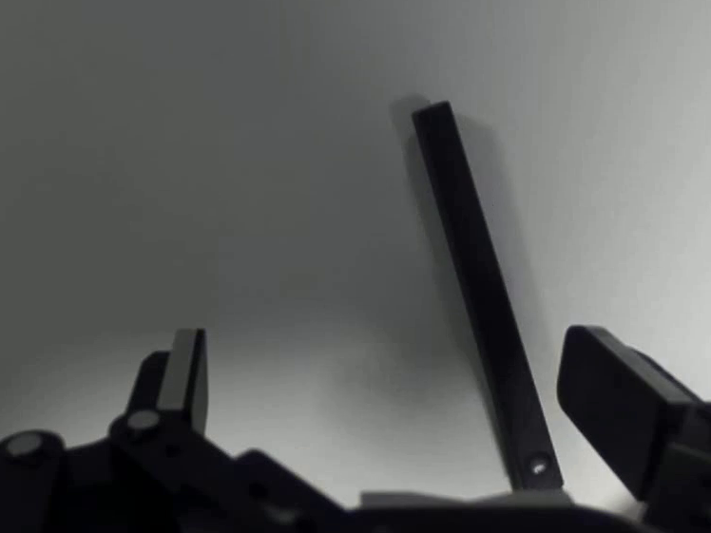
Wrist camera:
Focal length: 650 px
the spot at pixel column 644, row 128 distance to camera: 19.3 cm
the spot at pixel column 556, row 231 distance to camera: 19.3 cm
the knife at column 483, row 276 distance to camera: 18.7 cm
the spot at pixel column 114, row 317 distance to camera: 17.6 cm
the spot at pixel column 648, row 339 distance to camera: 20.2 cm
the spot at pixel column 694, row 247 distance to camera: 20.0 cm
